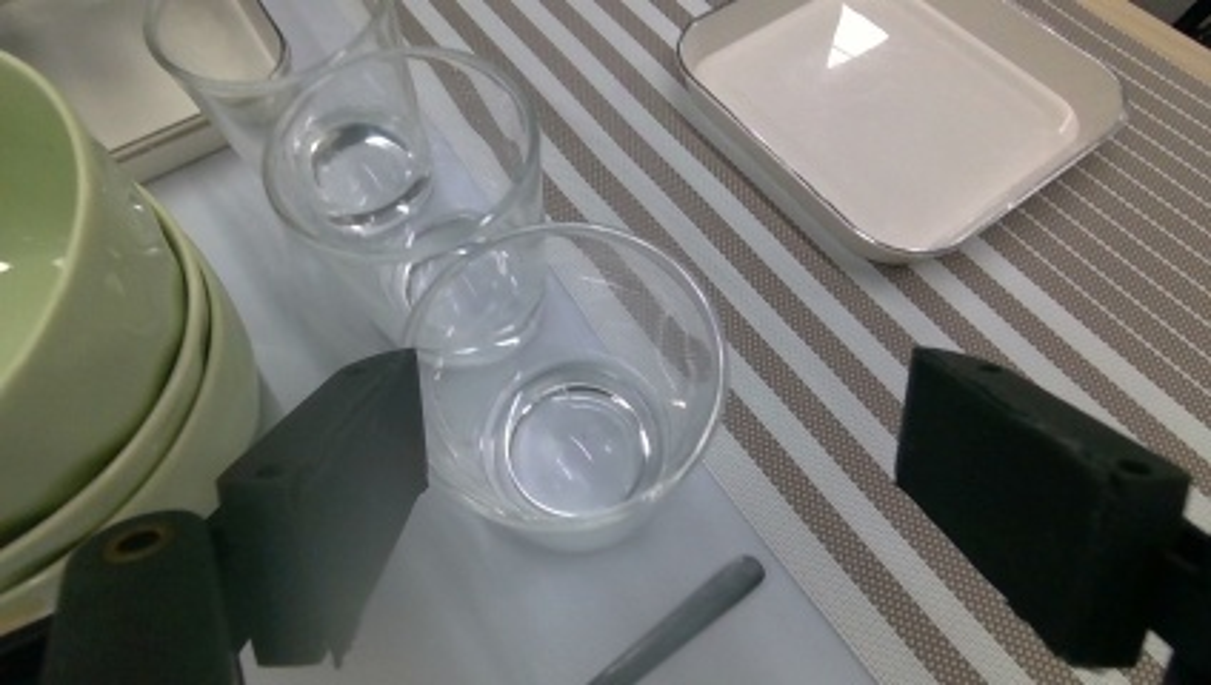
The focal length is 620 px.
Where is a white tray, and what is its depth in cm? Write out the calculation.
Pixel: (901, 115)
Endpoints: (706, 131), (1115, 131)
Span in pixels = 1115 - 706 = 409 px
Actual span ≈ 16.8 cm
Distance = focal length * actual span / span in pixels = 620 * 16.8 / 409 = 25.5 cm
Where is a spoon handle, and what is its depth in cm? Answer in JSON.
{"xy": [686, 612], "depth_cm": 19.1}
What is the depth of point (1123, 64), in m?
0.292
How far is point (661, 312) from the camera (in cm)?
23.5
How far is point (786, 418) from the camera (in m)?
0.218
